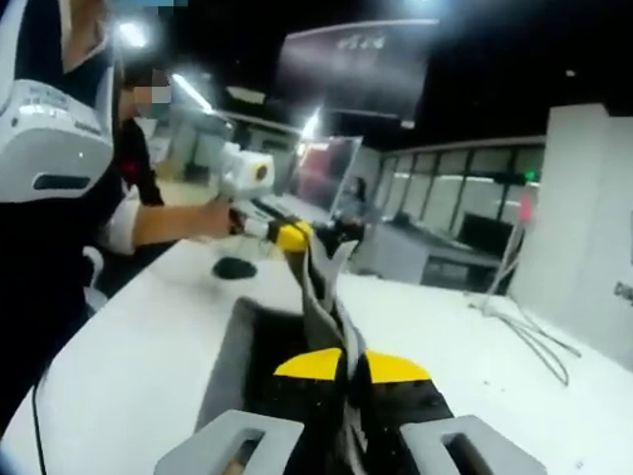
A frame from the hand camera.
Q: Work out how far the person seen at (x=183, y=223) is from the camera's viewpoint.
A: 0.42 m
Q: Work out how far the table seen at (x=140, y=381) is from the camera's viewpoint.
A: 0.20 m
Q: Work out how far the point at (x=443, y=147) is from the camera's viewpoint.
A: 4.73 m
